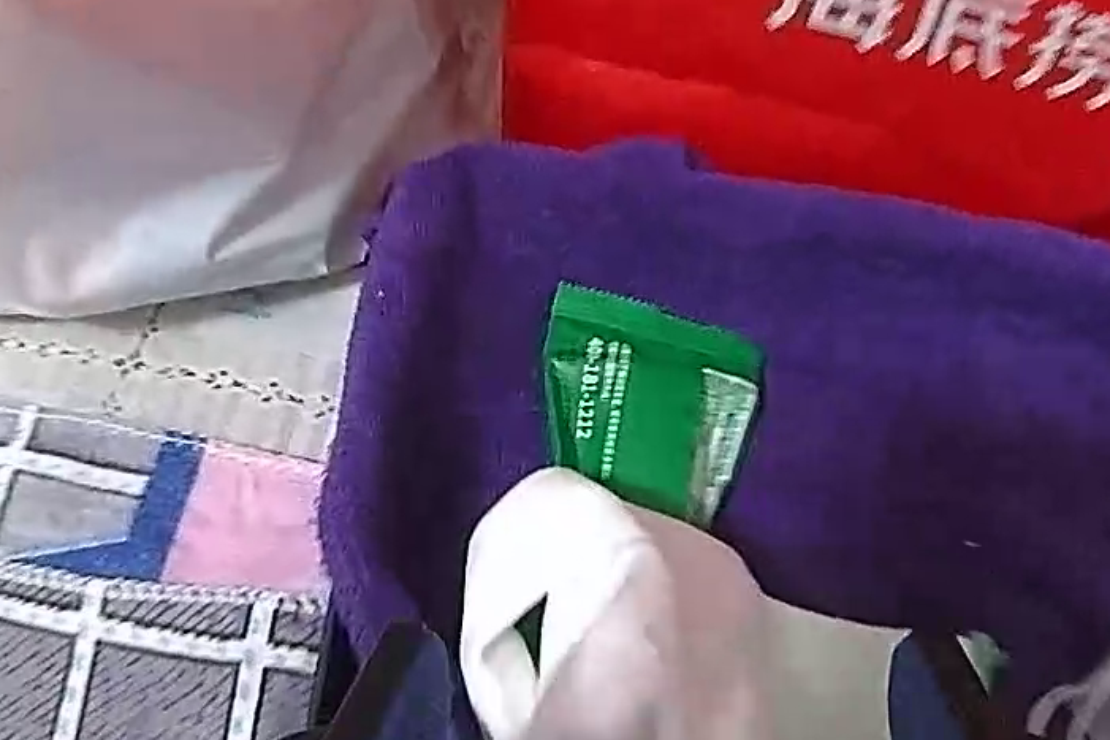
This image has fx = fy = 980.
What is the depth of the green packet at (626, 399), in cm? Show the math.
Actual size ~ 5.3 cm
Endpoints: (543, 371), (748, 440)
Size in the image = sqrt((748 - 543)**2 + (440 - 371)**2) = 216 px
Distance from the camera = focal length * actual size / size in the image = 980 * 5.3 / 216 = 24.0 cm
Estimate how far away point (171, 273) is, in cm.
21.4
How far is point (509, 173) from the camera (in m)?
0.237
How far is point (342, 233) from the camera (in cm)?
24.0
